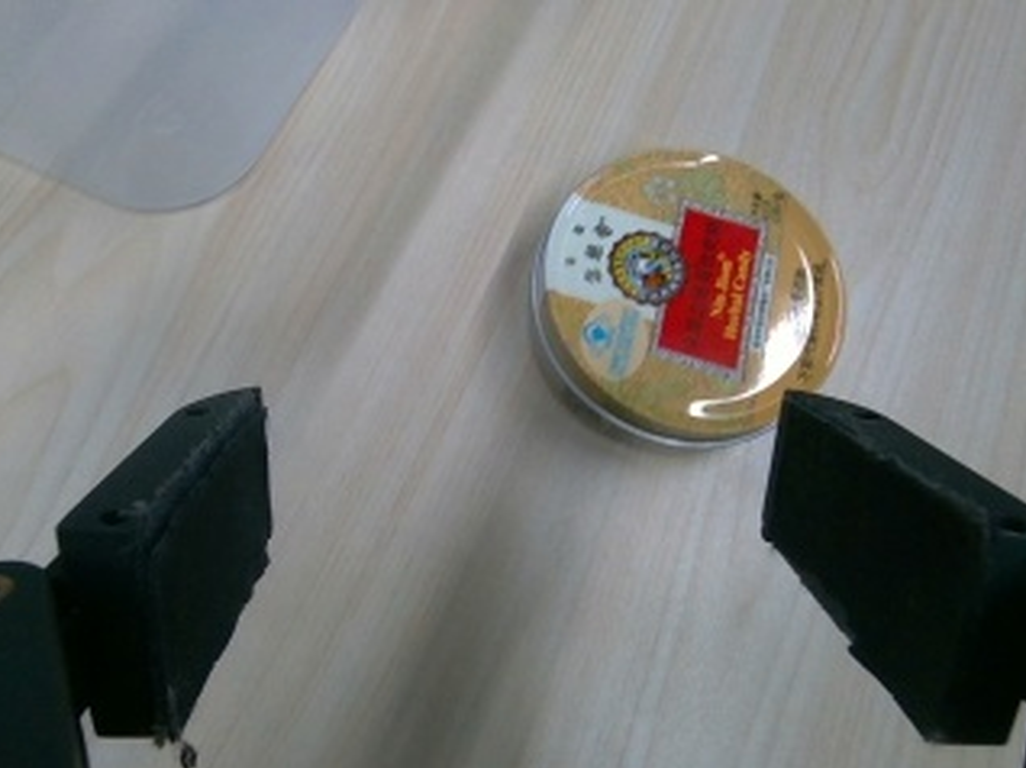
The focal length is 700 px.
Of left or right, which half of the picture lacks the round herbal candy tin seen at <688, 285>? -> Left.
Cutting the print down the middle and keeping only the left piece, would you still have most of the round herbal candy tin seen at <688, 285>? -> No.
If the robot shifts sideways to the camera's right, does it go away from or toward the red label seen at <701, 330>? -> Toward.
